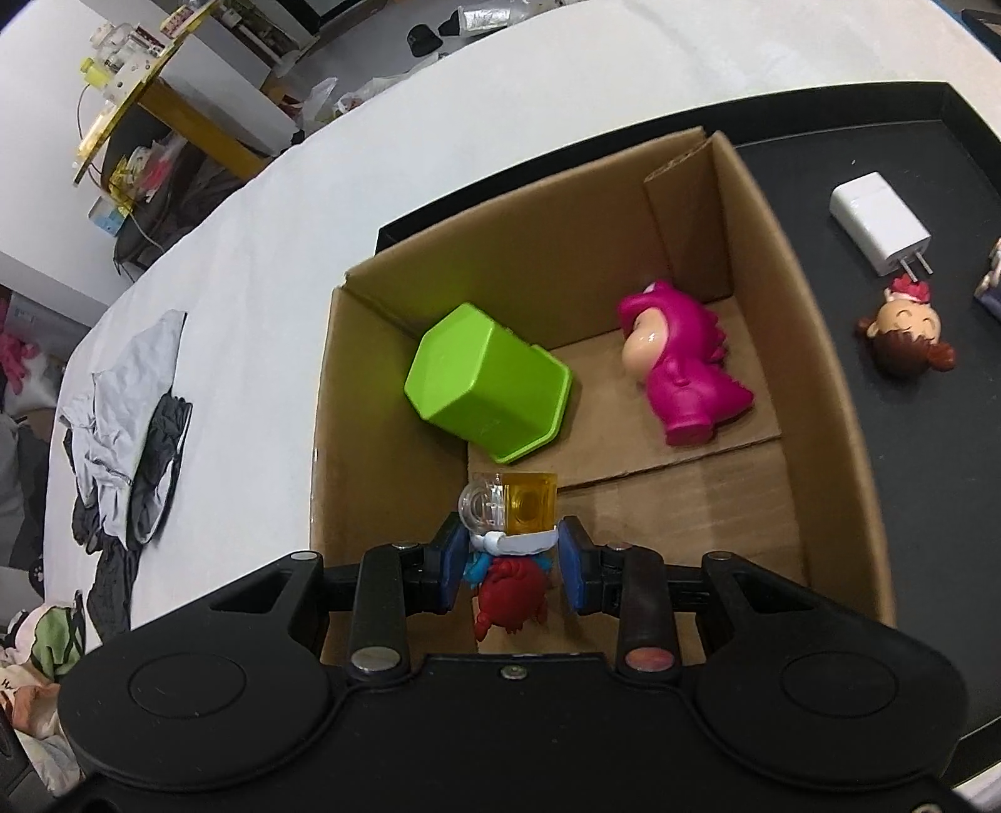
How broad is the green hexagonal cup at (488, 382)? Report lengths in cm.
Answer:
4.6 centimetres
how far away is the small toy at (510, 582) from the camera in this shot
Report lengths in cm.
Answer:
12.9 centimetres
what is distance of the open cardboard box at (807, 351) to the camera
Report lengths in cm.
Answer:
10.2 centimetres
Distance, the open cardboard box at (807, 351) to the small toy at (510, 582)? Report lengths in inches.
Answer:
4.1 inches
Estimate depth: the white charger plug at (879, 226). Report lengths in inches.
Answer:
6.2 inches
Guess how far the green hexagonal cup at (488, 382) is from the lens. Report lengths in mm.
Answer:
168 millimetres
